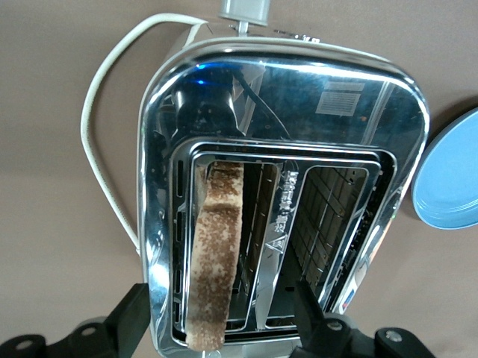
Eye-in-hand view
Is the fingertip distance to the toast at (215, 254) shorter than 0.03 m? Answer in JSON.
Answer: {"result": false}
